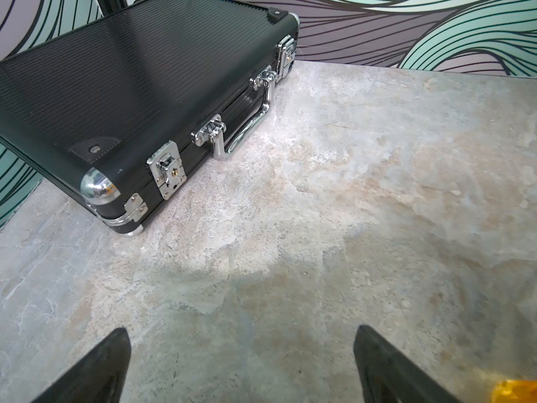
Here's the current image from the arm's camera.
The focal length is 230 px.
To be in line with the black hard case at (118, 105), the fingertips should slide 9.5 centimetres to the left.
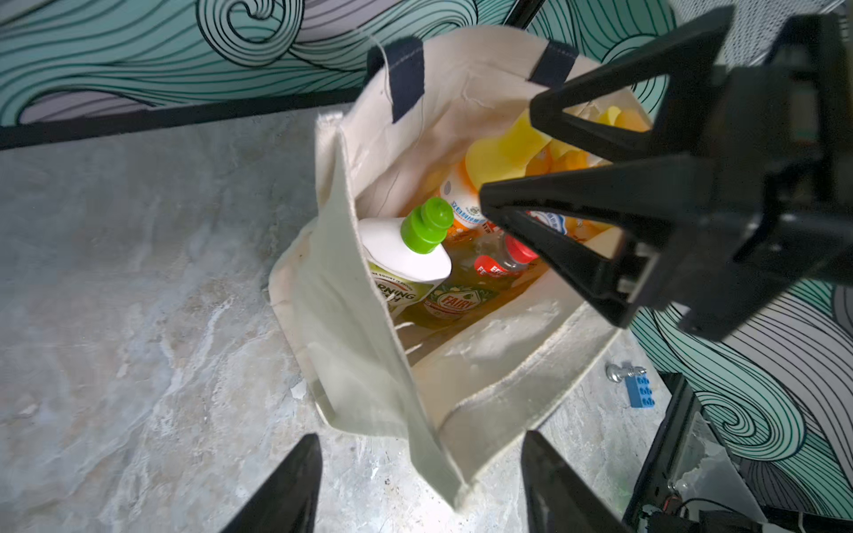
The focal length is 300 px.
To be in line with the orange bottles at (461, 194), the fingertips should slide 3.5 centimetres to the right.
